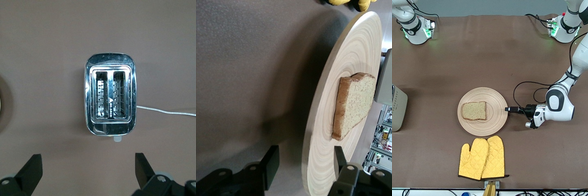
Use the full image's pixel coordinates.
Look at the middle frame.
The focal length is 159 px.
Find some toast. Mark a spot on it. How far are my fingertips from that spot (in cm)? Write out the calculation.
Where the fingertips would meet: at (306, 159), depth ≈ 16.4 cm
Toast: at (353, 102), depth ≈ 29.3 cm
Ahead = object depth − fingertip depth = 29.3 − 16.4 = 12.9 cm
Right of the fingertips ≈ 8.0 cm
Down from the fingertips ≈ -5.7 cm
Distance = √(ahead² + right² + down²) = √(12.9² + 8.0² + (-5.7)²) = 16.2 cm
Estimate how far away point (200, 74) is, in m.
0.095
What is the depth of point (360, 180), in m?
0.107
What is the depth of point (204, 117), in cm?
10.3
